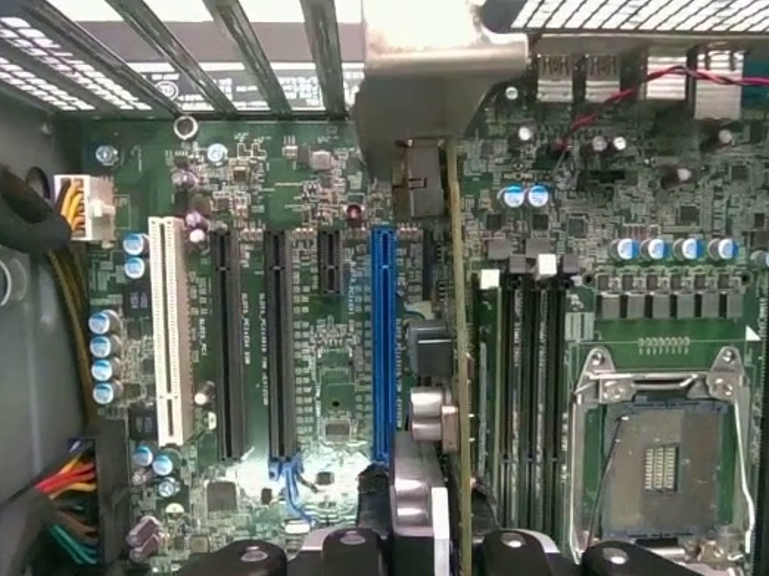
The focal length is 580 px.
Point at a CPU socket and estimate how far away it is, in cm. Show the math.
Pixel: (657, 460)
Opposite edges: (567, 451), (743, 451)
Size in pixels = 743 - 567 = 176 px
Real size ≈ 7.5 cm
Distance = focal length * real size / size in pixels = 580 * 7.5 / 176 = 24.7 cm
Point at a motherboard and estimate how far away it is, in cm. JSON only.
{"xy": [270, 289], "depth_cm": 22.3}
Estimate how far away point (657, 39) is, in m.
0.194
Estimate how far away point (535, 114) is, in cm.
22.5
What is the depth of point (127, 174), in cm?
22.0
